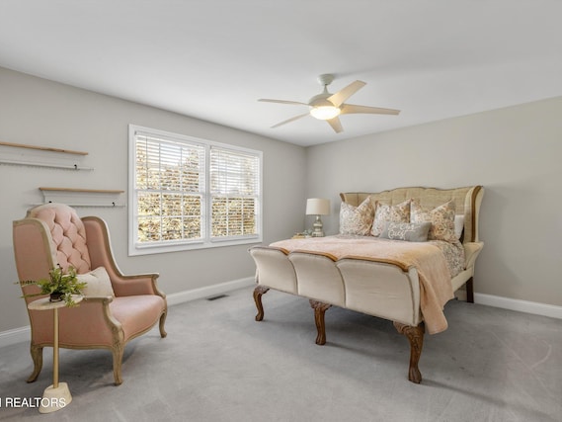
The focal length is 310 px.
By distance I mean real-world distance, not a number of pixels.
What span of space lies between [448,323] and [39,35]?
4.54 meters

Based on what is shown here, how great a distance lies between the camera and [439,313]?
2.30 meters

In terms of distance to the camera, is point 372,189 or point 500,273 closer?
point 500,273

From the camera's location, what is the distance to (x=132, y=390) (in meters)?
2.19

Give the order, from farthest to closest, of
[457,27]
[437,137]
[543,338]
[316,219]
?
[316,219] > [437,137] > [543,338] > [457,27]

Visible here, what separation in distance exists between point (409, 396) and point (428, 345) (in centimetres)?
87

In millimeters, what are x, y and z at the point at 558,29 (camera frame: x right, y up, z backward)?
(2040, 1335, -2173)

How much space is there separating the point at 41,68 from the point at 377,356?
398 centimetres

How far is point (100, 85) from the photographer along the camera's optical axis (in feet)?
10.7

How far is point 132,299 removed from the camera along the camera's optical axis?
2730mm

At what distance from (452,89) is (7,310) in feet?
16.1

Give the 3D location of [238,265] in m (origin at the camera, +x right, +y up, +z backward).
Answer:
(-0.66, -0.86, -4.88)

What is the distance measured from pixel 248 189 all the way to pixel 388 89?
2.65m

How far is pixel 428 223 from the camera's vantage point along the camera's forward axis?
11.8 ft

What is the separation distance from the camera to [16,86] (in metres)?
2.97

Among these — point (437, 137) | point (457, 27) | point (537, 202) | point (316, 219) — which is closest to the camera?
point (457, 27)

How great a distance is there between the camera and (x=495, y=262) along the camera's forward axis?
150 inches

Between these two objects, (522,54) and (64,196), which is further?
(64,196)

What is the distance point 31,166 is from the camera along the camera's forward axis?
9.98 feet

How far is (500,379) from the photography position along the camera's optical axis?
2.18 m

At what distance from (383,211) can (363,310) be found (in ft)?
6.61

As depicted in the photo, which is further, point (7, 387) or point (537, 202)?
point (537, 202)

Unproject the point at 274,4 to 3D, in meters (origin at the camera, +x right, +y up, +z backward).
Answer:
(-0.04, 1.36, -2.02)
